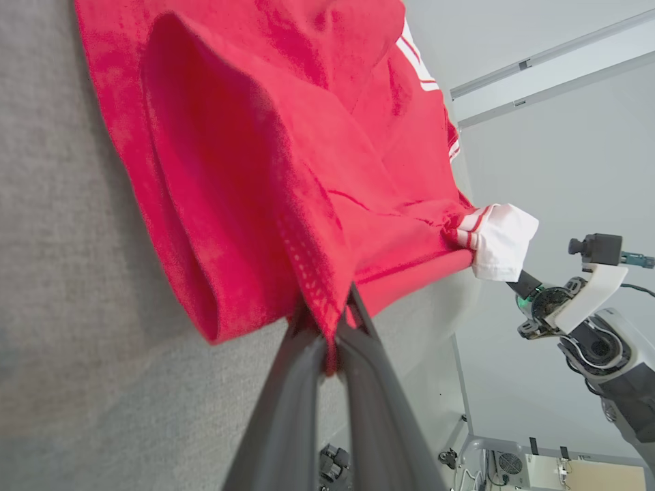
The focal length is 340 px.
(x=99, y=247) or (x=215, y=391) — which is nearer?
(x=99, y=247)

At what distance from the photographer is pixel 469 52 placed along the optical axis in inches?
40.64

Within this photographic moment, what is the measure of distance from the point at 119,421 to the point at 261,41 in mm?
158

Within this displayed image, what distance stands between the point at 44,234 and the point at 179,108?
0.054m

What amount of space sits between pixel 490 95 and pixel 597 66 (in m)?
0.315

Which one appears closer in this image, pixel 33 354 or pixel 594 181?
pixel 33 354

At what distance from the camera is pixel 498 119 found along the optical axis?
111.8 cm

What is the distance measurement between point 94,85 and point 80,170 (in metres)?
0.028

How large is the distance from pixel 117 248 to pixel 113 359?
3.5 centimetres

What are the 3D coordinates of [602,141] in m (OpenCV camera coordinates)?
(0.827, -0.314, 0.966)

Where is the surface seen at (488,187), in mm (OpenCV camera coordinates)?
(560, -202, 1158)

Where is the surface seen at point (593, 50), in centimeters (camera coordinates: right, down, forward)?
(82.1, -60.5, 97.3)

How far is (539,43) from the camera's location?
0.990 meters

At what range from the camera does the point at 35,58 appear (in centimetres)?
9.0

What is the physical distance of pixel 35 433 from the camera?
0.291ft

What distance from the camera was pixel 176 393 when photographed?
0.401 ft

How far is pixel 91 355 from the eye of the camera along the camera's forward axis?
3.94 inches

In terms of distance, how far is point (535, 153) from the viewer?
3.501 ft

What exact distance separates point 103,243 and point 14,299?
2.6 cm

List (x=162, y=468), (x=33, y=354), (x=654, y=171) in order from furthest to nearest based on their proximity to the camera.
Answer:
(x=654, y=171), (x=162, y=468), (x=33, y=354)

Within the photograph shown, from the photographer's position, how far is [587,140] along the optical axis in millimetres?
986

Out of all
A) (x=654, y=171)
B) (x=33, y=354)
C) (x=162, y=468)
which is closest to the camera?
(x=33, y=354)

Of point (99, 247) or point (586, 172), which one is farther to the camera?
point (586, 172)
